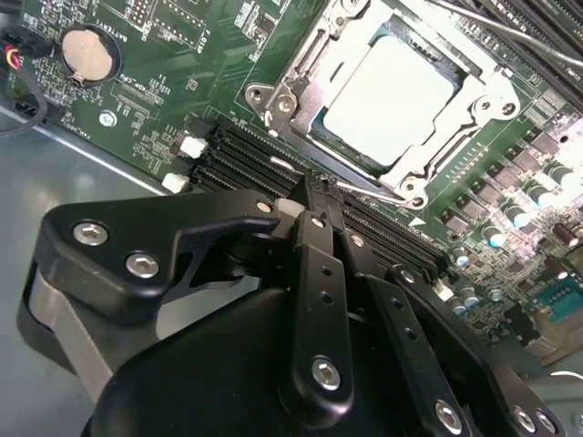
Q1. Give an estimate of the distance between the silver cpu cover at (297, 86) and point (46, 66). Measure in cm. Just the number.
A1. 10.8

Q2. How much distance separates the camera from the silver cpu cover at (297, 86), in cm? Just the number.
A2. 14.9

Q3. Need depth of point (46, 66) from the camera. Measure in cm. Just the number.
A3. 15.3

